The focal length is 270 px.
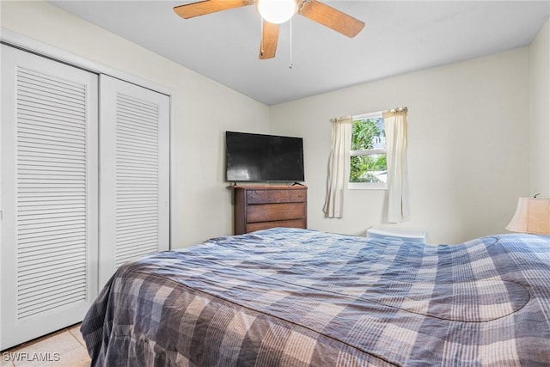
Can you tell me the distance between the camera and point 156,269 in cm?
119

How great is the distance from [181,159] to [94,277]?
1392 millimetres

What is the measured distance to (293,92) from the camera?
377 cm

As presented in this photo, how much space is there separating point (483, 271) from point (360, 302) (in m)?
0.54

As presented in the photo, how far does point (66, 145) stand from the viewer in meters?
2.13

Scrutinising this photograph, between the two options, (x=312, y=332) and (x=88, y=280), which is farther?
(x=88, y=280)

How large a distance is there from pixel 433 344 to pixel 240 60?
9.46ft

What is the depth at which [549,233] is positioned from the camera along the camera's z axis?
5.37 ft

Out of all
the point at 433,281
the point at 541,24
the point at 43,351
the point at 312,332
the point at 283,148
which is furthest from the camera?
the point at 283,148

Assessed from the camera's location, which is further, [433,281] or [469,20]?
[469,20]

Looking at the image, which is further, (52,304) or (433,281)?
(52,304)

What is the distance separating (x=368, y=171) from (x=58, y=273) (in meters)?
3.40

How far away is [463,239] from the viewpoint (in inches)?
112

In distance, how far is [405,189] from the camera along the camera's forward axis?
3139 millimetres

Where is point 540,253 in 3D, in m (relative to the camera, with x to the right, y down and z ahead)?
(0.99, 0.26, 1.00)

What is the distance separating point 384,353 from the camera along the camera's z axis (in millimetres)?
619

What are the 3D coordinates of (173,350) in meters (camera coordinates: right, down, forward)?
(-0.34, 0.56, 0.91)

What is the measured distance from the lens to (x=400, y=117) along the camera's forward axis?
3191 millimetres

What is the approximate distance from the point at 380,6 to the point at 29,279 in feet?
10.7

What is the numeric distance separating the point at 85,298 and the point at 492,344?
2.72 metres

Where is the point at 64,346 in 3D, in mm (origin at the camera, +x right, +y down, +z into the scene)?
(-1484, 1149, 1887)

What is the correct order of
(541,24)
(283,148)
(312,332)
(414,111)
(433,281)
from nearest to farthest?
(312,332) → (433,281) → (541,24) → (414,111) → (283,148)

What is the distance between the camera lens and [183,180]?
305 cm
